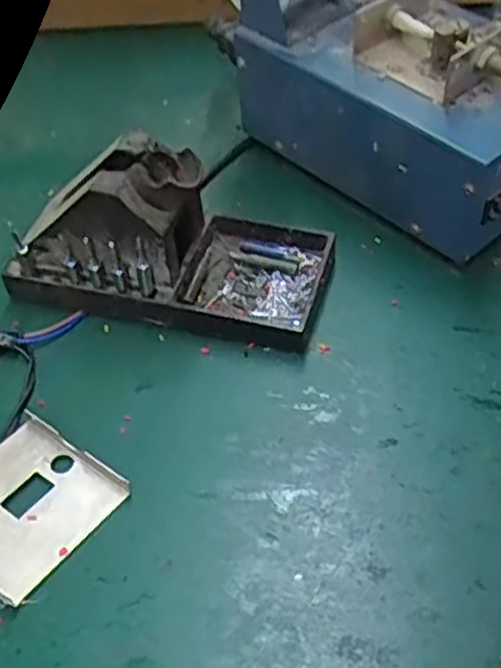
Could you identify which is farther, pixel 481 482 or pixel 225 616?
pixel 481 482

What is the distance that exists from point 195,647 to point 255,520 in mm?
60

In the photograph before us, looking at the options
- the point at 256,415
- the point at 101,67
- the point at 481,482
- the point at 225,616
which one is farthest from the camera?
the point at 101,67

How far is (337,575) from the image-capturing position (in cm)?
29.1

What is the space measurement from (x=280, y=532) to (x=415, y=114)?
22.9cm

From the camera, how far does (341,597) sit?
0.931 feet

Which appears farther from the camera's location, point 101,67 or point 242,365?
point 101,67

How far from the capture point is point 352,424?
0.34m

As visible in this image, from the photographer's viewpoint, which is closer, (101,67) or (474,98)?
(474,98)

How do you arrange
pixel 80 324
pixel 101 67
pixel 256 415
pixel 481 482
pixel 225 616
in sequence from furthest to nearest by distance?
pixel 101 67 → pixel 80 324 → pixel 256 415 → pixel 481 482 → pixel 225 616

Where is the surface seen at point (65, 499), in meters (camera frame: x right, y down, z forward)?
(-0.082, 0.074, 0.325)

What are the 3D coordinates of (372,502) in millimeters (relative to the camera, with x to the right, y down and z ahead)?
(54, 74, 314)

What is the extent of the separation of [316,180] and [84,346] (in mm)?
185

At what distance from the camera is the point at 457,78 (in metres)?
0.40

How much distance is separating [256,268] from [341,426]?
112 mm

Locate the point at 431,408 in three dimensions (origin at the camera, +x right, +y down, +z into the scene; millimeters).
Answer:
(89, 36, 349)

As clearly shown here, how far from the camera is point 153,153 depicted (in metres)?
0.38

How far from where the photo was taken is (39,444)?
343 millimetres

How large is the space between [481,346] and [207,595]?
0.19 meters

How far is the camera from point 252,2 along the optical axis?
451 mm

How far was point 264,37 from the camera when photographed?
0.46 metres

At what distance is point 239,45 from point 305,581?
12.93 inches

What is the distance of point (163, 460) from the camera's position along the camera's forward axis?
33.7 centimetres
